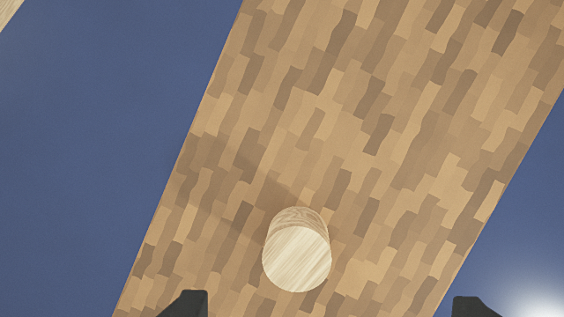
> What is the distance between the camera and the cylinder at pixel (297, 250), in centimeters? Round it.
Close to 30 cm.
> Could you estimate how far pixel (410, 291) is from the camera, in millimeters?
Roughly 359 mm.
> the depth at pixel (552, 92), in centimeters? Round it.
About 33 cm from the camera.
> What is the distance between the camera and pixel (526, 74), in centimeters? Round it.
Depth: 33 cm.
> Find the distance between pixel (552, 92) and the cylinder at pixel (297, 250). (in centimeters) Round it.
Looks like 23 cm.
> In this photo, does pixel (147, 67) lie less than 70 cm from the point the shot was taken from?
Yes
